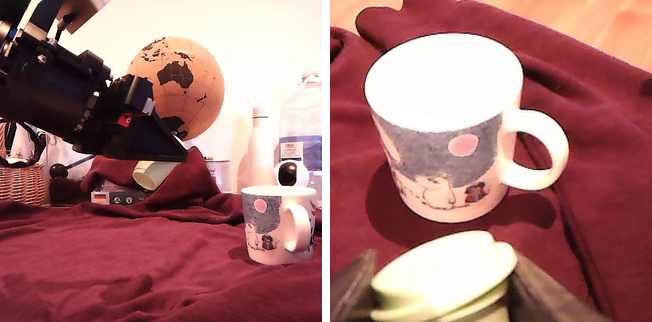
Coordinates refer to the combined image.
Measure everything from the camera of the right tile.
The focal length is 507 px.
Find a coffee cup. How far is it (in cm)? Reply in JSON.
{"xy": [448, 137], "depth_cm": 24.3}
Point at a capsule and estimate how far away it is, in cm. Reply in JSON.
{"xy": [448, 306], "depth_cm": 10.2}
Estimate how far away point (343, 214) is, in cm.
31.0
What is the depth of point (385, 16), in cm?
43.5
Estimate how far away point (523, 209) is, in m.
0.29
